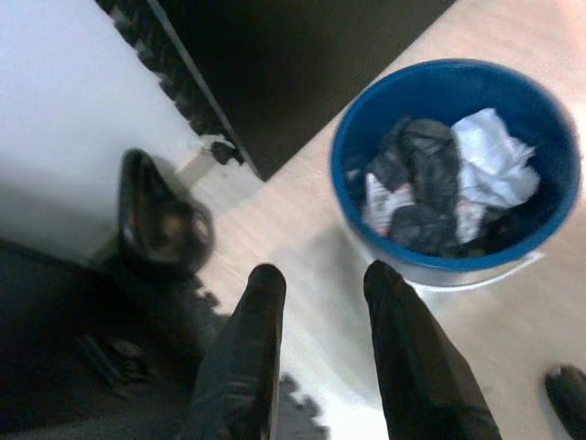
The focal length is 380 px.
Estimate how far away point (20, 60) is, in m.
0.473
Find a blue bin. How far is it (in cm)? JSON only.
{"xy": [444, 91], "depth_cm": 55.4}
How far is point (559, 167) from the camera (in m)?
0.467
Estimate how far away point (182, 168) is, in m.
0.805
